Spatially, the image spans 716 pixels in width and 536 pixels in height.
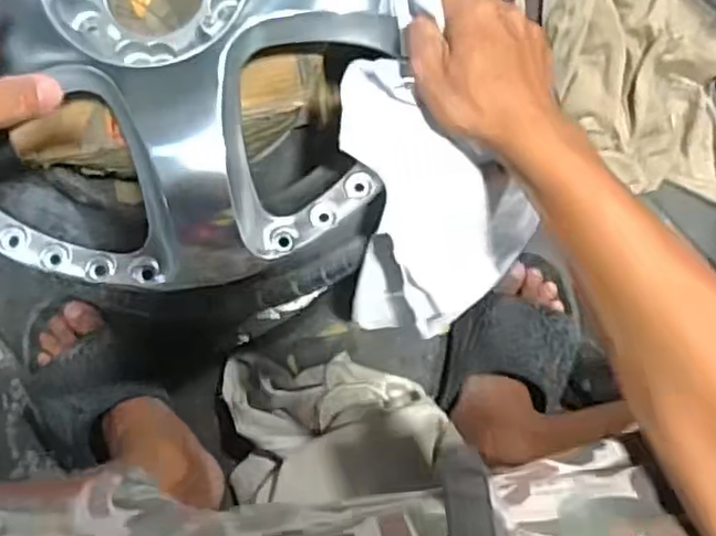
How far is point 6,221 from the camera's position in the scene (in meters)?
0.48

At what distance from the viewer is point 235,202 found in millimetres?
471

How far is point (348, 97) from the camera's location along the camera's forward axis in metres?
0.48

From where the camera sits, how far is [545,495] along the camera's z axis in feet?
1.31

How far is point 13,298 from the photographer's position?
719 mm

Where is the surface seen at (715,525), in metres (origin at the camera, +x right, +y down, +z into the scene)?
(0.153, 0.111, 0.354)

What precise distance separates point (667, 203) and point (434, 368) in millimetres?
300

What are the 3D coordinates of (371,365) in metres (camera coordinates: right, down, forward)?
(0.007, 0.093, 0.735)

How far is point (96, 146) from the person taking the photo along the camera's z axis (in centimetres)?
52.5

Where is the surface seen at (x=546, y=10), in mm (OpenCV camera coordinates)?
(193, -277, 769)

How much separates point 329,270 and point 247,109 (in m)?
0.15

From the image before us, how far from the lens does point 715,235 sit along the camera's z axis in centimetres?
78.9

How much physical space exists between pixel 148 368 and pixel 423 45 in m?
0.40

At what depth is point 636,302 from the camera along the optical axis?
37.1 cm

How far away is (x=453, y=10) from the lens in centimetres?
44.9
